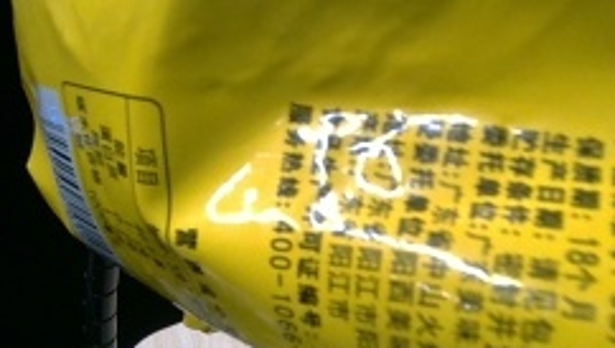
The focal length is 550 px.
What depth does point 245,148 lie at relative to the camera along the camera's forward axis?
0.225 feet

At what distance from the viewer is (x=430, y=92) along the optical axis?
63 mm

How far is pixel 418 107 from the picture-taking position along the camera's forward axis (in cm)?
6.3

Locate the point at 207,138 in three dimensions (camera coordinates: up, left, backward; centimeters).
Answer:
(0.4, 1.2, -6.9)

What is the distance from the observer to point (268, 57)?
0.216ft

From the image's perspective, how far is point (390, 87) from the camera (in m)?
0.064

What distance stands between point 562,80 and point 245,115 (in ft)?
0.120

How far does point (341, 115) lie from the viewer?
0.065 meters

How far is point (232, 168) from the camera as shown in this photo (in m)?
0.069

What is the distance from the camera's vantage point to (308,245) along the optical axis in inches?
2.41

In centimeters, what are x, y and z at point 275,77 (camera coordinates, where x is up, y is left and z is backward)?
(1.1, 0.4, -6.7)
